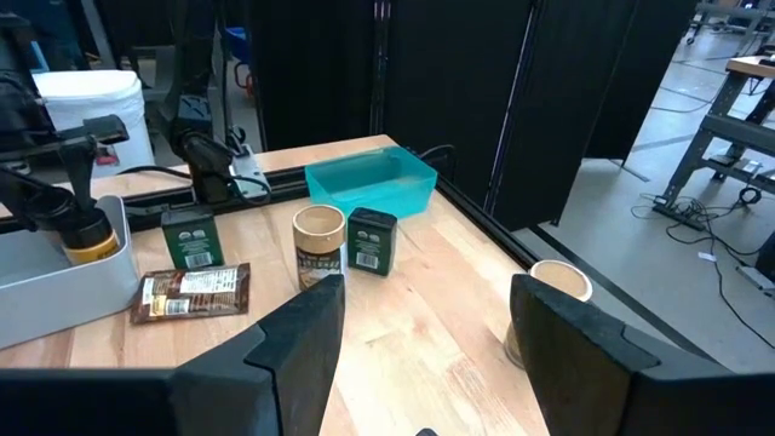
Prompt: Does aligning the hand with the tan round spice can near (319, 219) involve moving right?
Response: No

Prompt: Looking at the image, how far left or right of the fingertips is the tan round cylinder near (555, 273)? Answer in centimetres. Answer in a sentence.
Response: Seen from the wrist camera, the tan round cylinder near (555, 273) is offset from the fingertips by 15.1 centimetres to the right.

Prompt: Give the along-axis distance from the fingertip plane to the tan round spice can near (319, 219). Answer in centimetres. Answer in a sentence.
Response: The fingertips would draw level with the tan round spice can near (319, 219) after a forward move of 31.6 centimetres.

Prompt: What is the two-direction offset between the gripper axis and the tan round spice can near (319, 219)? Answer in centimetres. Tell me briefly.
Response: You'd move 9.1 centimetres to the left and 10.0 centimetres down.

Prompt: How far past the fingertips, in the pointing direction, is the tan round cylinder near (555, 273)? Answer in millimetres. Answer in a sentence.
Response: Looking down the gripper's axis, the fingertips are behind the tan round cylinder near (555, 273) by 245 millimetres.

